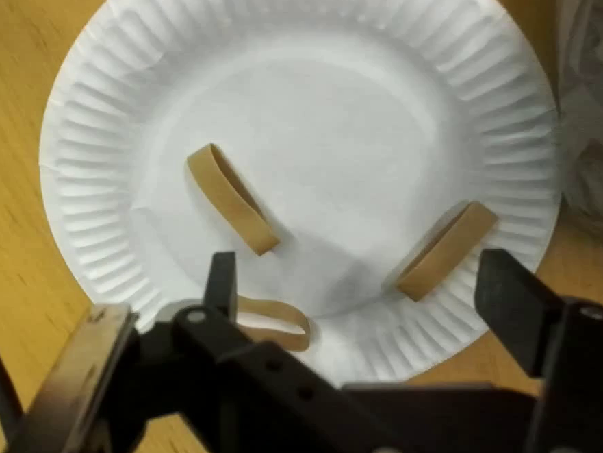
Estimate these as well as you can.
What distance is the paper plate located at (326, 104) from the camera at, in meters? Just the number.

0.216

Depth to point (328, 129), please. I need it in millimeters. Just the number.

221

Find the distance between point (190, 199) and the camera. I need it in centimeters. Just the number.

23.9

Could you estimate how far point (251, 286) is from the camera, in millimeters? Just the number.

260

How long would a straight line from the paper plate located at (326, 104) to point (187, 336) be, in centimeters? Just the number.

13.8

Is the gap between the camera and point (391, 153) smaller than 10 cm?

No.

